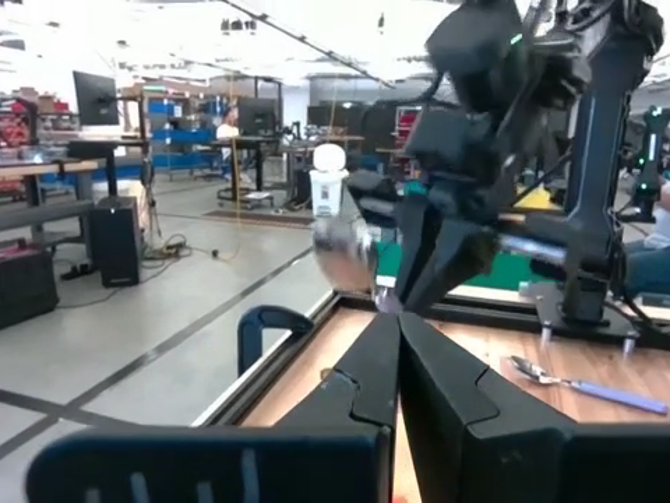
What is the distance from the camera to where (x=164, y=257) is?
13.304 ft

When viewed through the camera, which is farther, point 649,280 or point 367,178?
point 649,280

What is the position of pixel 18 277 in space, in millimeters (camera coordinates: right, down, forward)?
(-1839, 151, 2705)

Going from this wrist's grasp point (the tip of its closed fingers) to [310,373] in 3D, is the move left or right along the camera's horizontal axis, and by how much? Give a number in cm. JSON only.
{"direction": "left", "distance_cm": 4.4}

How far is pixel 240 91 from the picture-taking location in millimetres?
5292

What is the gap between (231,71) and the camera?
205.00 inches

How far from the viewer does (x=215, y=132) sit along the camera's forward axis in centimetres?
549.3

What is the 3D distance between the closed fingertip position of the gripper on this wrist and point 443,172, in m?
0.229

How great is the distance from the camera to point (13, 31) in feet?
14.862

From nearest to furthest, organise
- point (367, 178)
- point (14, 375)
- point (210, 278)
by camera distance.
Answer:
point (367, 178), point (14, 375), point (210, 278)

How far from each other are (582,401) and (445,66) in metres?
0.389

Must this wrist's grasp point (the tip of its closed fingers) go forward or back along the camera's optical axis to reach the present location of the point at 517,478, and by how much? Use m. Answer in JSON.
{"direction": "back", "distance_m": 0.064}

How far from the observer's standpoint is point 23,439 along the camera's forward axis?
171.4cm

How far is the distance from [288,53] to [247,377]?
5.195m

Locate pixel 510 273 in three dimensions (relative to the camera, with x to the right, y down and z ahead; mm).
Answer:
(558, 69, 1408)

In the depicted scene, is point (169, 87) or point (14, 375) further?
point (169, 87)

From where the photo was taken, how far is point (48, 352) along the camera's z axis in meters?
2.380

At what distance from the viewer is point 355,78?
513.1 cm

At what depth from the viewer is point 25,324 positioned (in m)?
2.704

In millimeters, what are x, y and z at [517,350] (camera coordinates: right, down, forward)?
(246, 133, 595)

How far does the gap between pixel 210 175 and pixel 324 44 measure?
7.372ft

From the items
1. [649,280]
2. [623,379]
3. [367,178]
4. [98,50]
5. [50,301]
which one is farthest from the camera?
[98,50]

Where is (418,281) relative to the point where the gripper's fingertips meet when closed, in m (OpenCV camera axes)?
(0.045, 0.002, 0.215)

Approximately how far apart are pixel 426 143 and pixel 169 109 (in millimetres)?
5720

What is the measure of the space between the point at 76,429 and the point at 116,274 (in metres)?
1.890

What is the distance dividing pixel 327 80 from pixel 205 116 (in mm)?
1507

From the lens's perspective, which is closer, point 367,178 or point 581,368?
point 367,178
